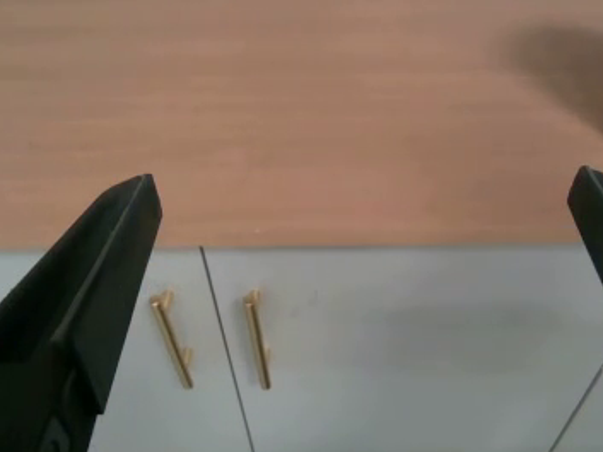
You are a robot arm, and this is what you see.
Operator: Estimate the distance from the camera to the spot at x=484, y=28. Answer in cm.
Robot: Estimated at 65.1 cm.
Operator: Estimate the distance from the camera to the spot at x=407, y=437. Answer in cm.
Robot: Estimated at 74.3 cm.
Operator: Estimate the distance from the camera to the spot at x=315, y=55. Answer in cm.
Robot: Estimated at 61.1 cm.
Operator: Estimate the distance from the camera to the spot at x=410, y=86. Answer in cm.
Robot: Estimated at 55.8 cm.
Operator: Estimate the distance from the camera to the spot at x=74, y=89. Answer in cm.
Robot: Estimated at 57.8 cm.
Operator: Estimate the distance from the camera to the spot at x=339, y=280. Answer in cm.
Robot: Estimated at 47.3 cm.
Operator: Quick check: how far is the spot at x=286, y=157 from the spot at x=74, y=89, in cm?
Robot: About 25.5 cm, straight-line.
Operator: What depth would a depth sensor at the camera report for the spot at x=286, y=157, in cm?
Robot: The spot at x=286, y=157 sits about 47.9 cm away.
